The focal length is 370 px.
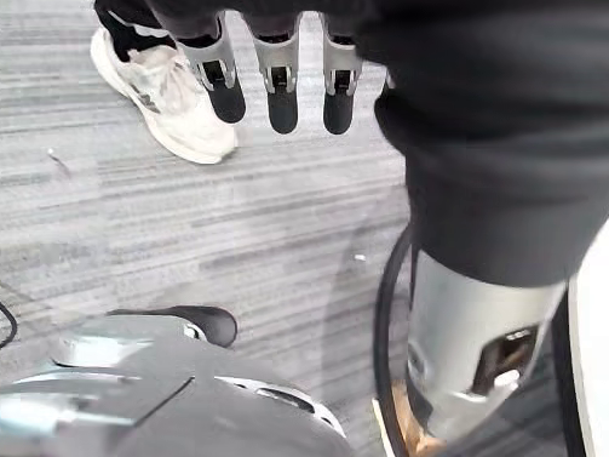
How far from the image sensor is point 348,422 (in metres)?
0.582

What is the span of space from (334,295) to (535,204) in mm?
555

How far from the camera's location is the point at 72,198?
537mm

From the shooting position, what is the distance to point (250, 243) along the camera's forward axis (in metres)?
0.587

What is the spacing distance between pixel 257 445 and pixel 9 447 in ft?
0.278

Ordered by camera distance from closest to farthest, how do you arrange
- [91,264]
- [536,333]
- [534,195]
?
[534,195]
[536,333]
[91,264]

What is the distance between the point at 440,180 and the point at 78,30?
2.331 feet

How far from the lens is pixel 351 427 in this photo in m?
0.585

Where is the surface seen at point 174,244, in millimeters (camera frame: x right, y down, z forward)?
(-193, 23, 558)

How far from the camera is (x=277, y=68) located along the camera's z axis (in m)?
0.160

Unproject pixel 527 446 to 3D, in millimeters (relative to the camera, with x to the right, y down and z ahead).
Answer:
(420, 410, 685)

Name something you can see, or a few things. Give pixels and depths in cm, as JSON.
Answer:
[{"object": "shoe", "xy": [165, 96], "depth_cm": 53.7}]

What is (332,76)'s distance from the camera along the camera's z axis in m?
0.165

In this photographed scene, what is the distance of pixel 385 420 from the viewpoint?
0.602 meters

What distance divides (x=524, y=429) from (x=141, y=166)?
2.718ft

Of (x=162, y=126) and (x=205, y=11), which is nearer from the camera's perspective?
(x=205, y=11)

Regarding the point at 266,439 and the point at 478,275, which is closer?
the point at 478,275

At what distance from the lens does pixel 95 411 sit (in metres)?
0.151
